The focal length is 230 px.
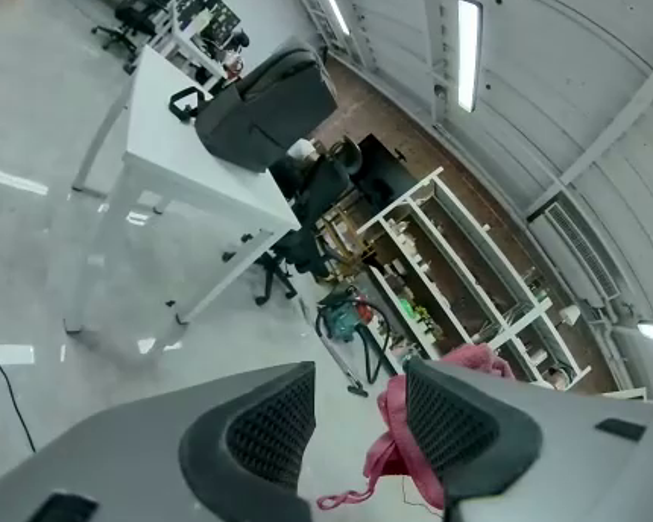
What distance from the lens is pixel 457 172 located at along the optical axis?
9.998 feet

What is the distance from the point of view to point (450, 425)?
0.068 meters

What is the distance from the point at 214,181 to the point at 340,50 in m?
5.987

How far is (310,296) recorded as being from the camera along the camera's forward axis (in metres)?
2.323

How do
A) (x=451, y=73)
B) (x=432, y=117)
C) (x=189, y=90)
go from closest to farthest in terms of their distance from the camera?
(x=189, y=90), (x=451, y=73), (x=432, y=117)

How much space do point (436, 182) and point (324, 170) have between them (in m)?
1.787

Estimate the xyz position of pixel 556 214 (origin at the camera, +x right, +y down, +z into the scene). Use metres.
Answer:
(2.554, -0.510, 1.787)

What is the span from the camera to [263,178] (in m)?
0.867

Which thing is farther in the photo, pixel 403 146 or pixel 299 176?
pixel 403 146

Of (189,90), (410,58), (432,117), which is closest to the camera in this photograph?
(189,90)

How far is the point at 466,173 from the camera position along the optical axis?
298.5 cm

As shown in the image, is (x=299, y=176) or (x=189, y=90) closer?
(x=189, y=90)

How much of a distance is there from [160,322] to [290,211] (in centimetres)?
80.5

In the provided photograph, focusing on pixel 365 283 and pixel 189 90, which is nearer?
pixel 189 90

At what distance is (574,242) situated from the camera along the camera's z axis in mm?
1690

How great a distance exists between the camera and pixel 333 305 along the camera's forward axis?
7.302ft

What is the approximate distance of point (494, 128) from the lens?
2199 millimetres

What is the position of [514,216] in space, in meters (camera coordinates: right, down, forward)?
(2.616, -0.625, 2.552)

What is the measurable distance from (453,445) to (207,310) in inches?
55.11

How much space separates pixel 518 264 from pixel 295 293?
9.864 feet

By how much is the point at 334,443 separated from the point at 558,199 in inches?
123.19

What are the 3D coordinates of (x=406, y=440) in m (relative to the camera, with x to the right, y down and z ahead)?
(0.062, 0.153, 0.158)

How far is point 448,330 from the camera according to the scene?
2834 millimetres
